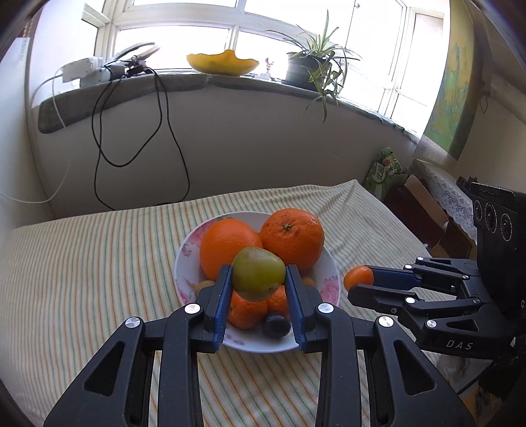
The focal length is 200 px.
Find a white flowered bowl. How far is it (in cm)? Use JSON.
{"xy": [189, 273], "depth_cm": 18.7}
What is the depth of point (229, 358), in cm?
15.0
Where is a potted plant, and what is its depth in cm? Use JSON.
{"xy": [318, 68], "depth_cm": 38.3}
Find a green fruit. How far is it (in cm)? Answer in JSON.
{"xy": [258, 272], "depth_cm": 10.4}
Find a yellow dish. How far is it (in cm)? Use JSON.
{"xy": [225, 64], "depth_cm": 34.2}
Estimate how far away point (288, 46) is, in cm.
92.7
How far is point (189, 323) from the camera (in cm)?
6.7
